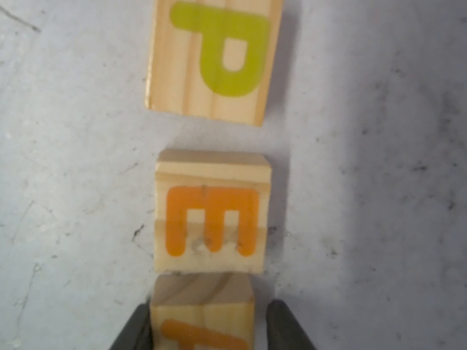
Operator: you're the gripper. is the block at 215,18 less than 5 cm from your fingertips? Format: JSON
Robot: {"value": false}
